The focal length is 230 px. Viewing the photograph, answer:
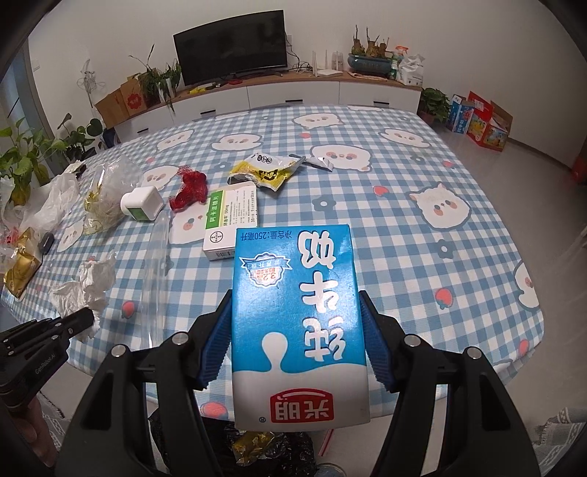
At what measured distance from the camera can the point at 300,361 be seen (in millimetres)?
90

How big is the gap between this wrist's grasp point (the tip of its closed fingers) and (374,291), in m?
0.11

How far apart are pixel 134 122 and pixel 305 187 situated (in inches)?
66.86

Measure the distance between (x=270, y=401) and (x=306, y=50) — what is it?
1.66 metres

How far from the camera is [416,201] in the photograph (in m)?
0.28

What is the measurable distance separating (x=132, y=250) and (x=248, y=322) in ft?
0.86

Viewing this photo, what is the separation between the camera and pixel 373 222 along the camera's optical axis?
10.33 inches

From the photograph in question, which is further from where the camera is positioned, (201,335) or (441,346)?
(441,346)

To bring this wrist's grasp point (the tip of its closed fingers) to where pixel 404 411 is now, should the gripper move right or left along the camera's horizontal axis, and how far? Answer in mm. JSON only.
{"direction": "right", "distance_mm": 27}

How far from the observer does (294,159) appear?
32.4 centimetres

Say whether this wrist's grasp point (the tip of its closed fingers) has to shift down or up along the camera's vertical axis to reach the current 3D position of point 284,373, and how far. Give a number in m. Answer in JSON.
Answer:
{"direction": "down", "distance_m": 0.023}

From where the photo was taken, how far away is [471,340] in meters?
0.17

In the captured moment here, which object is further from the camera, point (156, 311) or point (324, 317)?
point (156, 311)

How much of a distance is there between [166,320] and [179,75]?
1.64 meters

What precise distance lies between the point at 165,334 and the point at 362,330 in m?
0.20

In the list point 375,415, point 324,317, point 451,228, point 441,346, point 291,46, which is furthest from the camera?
point 291,46

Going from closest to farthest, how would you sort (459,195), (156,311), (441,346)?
1. (441,346)
2. (156,311)
3. (459,195)

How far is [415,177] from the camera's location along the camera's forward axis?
0.32 metres

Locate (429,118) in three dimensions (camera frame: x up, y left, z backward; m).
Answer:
(0.891, -0.960, -1.296)

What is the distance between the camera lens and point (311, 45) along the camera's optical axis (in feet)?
3.52

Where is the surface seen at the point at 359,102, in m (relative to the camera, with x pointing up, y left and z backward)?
(0.873, -0.387, -1.228)

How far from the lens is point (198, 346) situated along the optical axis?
0.233 ft

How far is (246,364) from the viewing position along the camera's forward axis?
0.292ft

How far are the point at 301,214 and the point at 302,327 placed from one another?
0.19 metres

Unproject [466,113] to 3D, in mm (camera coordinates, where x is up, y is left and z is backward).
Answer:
(1040, -1384, -1272)

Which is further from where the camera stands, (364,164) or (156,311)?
(364,164)

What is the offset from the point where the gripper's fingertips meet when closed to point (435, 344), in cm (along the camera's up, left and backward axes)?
(-6.4, -12.9, -4.1)
